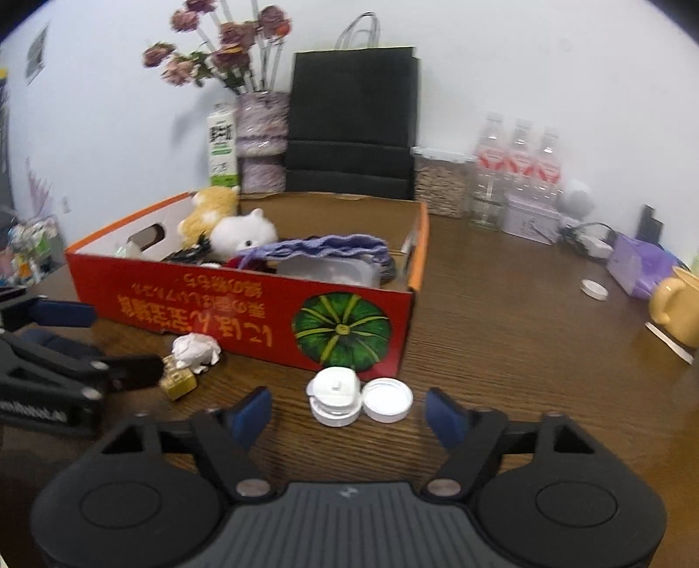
How far into the scene is point column 236, row 103, counting from the camera? 0.619 m
Estimate how far from the lens point column 211, row 463 is. 0.063 m
Check: point column 286, row 264 nearer than 0.1 m to camera? Reply YES or NO. NO
I need to know which of point column 514, row 356 and point column 122, row 161 is farther from the camera. point column 122, row 161
Give the depth of point column 130, row 140 relative to the camera. 0.816 m
